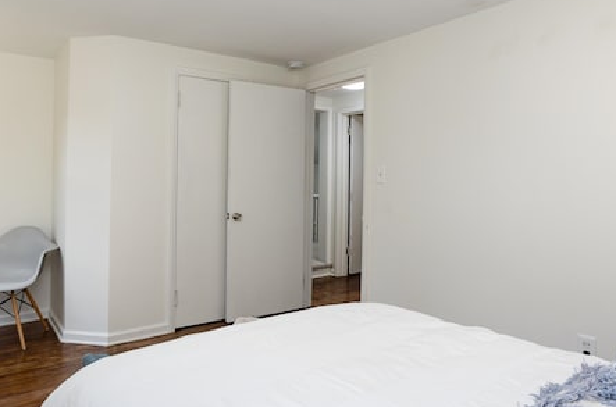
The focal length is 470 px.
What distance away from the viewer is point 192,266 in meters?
3.73

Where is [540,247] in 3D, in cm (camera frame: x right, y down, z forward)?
(122, 23, 254)

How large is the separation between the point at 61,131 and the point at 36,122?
0.49 meters

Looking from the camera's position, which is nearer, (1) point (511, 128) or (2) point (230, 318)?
(1) point (511, 128)

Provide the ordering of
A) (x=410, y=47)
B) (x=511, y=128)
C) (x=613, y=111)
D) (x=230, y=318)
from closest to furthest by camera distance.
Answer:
(x=613, y=111) < (x=511, y=128) < (x=410, y=47) < (x=230, y=318)

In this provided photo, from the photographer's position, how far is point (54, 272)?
12.4 feet

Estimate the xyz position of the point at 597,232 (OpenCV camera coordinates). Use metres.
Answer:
(1.39, 0.14, 2.32)

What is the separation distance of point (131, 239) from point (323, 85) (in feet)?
6.65

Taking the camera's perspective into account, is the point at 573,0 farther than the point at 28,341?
No

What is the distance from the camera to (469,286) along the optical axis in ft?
9.43

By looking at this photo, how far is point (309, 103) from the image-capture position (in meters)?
4.27

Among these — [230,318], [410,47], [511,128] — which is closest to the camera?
[511,128]

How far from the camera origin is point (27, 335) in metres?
3.52

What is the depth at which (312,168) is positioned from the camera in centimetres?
434

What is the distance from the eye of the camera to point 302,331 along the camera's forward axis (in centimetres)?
171

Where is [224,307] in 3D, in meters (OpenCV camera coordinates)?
(-0.70, 0.87, 3.92)

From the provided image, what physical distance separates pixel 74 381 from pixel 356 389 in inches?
31.9

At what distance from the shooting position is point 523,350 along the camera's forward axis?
1.59 metres

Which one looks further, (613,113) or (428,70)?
(428,70)

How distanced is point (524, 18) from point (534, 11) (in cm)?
6

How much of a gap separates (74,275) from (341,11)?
8.54 ft

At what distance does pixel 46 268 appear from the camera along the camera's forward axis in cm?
388

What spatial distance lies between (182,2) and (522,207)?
7.28ft
